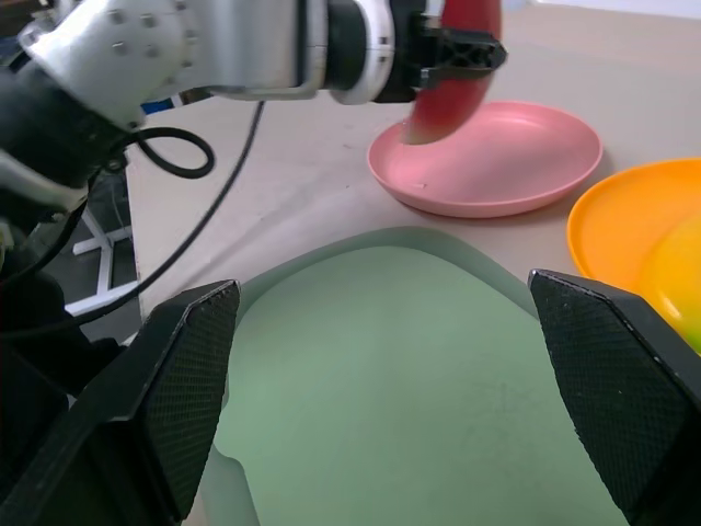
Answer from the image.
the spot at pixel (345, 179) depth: 41.8 cm
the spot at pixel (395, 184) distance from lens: 38.1 cm
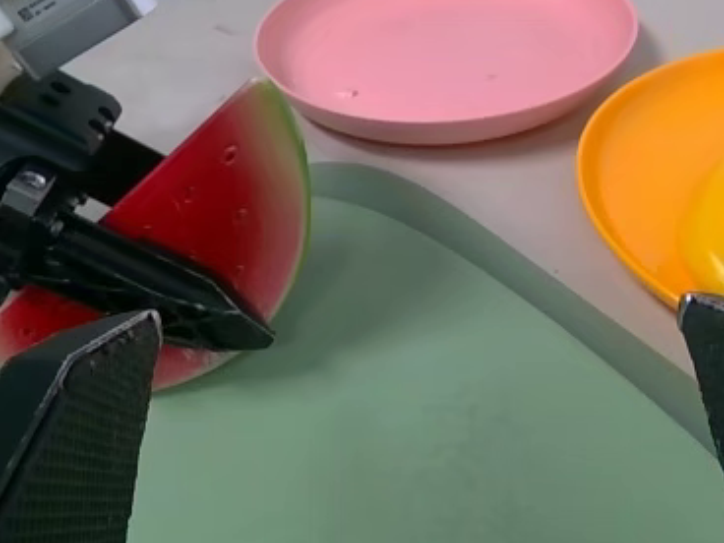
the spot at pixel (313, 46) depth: 43.4 cm
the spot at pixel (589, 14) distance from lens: 41.8 cm
